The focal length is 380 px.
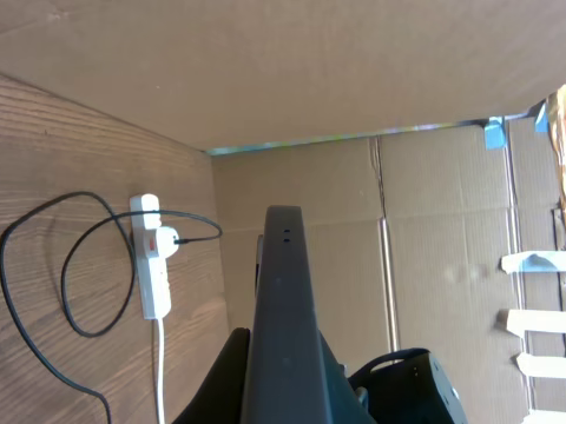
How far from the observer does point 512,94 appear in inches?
27.89

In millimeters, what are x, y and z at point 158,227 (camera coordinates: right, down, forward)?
(-209, 27, 632)

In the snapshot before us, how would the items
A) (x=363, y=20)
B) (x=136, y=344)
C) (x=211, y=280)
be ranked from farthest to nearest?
(x=211, y=280)
(x=136, y=344)
(x=363, y=20)

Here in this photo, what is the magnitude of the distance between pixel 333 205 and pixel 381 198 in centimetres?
12.3

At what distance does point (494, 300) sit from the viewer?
95.2 centimetres

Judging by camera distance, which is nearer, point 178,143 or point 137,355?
point 137,355

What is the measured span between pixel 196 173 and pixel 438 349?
746mm

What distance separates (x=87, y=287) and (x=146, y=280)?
129mm

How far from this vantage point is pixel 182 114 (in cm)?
61.9

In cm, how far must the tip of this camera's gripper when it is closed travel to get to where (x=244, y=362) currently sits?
2.0

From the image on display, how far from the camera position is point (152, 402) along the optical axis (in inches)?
24.41

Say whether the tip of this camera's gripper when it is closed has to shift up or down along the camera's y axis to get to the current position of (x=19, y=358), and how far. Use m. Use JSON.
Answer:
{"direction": "down", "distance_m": 0.116}

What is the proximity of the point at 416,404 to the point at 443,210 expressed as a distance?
2.612 feet

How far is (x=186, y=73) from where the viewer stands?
0.454m

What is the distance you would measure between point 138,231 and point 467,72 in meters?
0.556

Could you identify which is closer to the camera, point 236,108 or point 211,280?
point 236,108

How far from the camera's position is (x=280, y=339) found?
0.076 m

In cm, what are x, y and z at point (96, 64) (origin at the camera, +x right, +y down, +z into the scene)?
(-20.2, -16.0, 40.2)

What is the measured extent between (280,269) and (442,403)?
19.6cm

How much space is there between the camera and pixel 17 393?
1.202 feet

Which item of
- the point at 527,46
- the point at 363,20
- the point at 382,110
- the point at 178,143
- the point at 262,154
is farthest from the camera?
the point at 262,154

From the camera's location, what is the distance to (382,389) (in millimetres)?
254

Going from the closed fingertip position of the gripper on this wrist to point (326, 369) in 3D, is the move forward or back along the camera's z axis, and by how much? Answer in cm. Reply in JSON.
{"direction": "back", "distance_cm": 2.3}

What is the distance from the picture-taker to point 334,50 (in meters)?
0.440

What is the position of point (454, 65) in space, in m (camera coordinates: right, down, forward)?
(0.234, -0.201, 0.534)

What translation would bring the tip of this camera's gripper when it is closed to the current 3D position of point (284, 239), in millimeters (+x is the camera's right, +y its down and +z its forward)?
(6, -26, 19)

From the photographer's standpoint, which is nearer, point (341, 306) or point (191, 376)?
point (191, 376)
